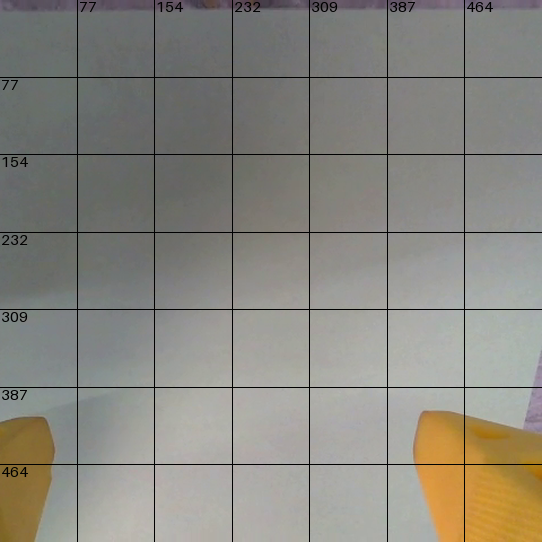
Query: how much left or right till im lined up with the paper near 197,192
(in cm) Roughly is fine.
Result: left 1 cm
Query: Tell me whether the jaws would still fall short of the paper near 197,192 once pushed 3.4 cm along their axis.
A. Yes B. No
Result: A
